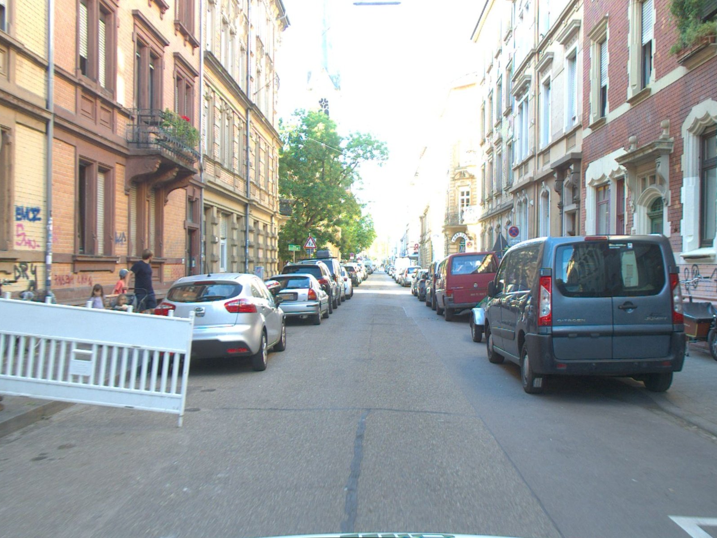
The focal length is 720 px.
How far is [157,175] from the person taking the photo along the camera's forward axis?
1890 cm

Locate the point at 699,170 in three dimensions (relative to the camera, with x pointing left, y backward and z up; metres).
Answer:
(-6.48, -13.75, 1.79)

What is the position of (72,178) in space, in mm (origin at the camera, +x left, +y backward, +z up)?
(5672, -14372, 1711)

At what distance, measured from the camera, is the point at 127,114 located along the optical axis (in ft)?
56.6

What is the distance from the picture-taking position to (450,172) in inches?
2317

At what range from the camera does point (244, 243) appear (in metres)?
32.4

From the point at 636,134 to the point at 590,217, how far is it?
14.6ft

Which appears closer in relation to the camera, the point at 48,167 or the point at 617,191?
the point at 48,167

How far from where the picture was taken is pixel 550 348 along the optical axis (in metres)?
8.59

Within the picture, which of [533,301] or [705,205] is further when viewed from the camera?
[705,205]

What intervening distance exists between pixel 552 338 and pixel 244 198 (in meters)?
24.1

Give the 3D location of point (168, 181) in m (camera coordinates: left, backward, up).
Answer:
(4.97, -18.93, 2.19)

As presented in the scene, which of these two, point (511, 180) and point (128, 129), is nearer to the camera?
point (128, 129)

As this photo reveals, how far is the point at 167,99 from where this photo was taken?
67.6ft

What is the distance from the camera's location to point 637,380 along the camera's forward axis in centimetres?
1003

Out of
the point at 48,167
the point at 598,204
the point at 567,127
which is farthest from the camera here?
the point at 567,127

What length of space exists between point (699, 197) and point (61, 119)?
12092mm

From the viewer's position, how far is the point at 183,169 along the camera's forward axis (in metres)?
19.7

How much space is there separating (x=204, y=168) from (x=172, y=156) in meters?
3.80

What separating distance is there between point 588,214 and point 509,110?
1328 centimetres

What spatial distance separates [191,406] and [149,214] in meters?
11.8

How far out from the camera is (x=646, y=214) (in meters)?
16.4

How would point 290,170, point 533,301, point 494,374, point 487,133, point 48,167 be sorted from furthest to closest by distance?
point 290,170 > point 487,133 > point 48,167 > point 494,374 > point 533,301
